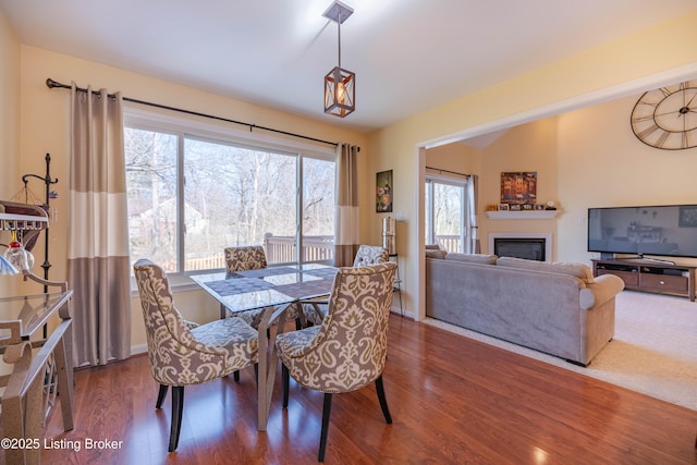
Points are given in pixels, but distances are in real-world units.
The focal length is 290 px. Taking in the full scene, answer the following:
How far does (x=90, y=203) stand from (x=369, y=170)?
11.0ft

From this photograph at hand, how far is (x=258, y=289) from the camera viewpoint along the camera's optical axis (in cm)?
217

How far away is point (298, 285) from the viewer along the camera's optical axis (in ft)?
7.55

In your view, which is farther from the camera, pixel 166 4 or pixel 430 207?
pixel 430 207

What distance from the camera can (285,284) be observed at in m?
2.33

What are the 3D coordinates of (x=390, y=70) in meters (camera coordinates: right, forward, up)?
(0.39, 2.69, 1.50)

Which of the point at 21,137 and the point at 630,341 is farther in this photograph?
the point at 630,341

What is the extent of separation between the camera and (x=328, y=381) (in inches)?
61.7

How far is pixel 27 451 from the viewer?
1.02m

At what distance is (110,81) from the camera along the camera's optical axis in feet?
8.66

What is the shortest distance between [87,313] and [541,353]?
4.06m

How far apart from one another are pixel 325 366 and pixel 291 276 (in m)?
1.24

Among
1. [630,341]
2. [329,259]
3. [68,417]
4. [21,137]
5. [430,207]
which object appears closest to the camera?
[68,417]

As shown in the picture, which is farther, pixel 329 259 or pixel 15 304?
pixel 329 259

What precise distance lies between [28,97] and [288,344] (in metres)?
2.89

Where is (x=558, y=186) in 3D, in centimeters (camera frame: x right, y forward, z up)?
(438, 607, 96)

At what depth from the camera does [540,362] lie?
8.52 feet

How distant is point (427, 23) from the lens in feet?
6.75

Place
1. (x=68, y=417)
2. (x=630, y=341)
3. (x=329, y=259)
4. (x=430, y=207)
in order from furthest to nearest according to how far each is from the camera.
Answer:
(x=430, y=207) > (x=329, y=259) > (x=630, y=341) > (x=68, y=417)

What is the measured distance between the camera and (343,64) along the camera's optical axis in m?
2.60

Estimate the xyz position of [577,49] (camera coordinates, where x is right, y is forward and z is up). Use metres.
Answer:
(1.85, 2.35, 1.48)

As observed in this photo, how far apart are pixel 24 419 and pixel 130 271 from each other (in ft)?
5.74

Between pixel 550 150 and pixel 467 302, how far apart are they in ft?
15.6
